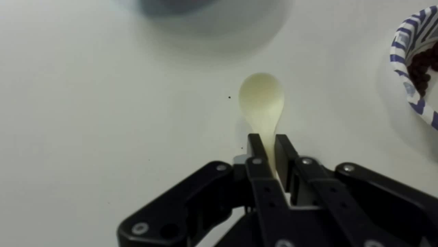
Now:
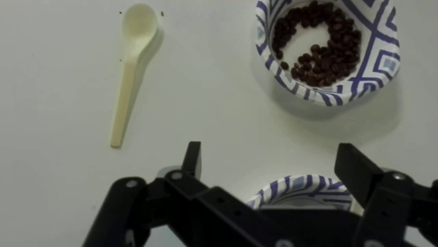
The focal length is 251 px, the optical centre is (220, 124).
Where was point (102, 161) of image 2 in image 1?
out of view
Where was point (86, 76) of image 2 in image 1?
hidden
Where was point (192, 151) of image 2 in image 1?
on the gripper
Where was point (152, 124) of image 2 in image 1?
hidden
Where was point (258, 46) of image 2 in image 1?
[416, 105]
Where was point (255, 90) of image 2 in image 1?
[410, 154]
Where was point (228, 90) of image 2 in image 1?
[376, 160]
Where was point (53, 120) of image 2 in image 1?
hidden
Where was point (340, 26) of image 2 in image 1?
out of view
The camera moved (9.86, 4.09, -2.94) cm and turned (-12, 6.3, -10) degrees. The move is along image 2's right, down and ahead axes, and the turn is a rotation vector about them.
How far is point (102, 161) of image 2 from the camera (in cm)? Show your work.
Match in image 1: out of view, so can't triangulate
Depth ≈ 24.2 cm
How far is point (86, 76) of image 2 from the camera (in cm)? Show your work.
Match in image 1: hidden, so can't triangulate
Depth ≈ 25.4 cm
